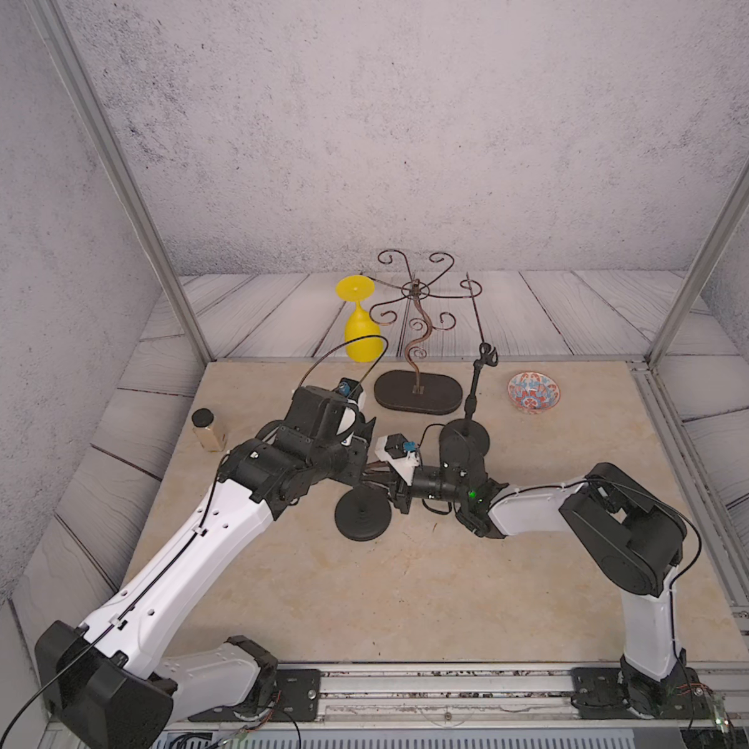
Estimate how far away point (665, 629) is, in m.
0.581
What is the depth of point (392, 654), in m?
0.794
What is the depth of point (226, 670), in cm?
57.9
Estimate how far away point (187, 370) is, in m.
1.189
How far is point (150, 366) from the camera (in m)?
1.022
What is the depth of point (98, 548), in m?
0.833
